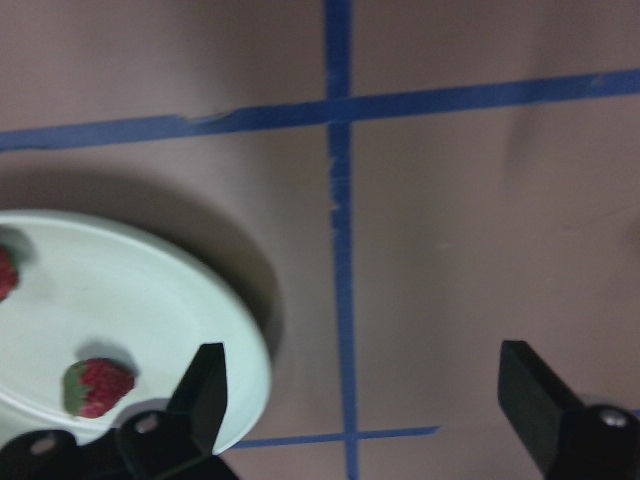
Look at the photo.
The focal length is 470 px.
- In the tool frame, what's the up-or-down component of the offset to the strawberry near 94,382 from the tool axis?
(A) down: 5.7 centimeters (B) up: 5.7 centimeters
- A
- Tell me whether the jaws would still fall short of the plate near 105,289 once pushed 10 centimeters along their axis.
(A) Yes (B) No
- B
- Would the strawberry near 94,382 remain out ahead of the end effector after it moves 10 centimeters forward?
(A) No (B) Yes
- A
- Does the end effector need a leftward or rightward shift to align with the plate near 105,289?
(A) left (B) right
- A
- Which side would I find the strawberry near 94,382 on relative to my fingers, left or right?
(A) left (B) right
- A
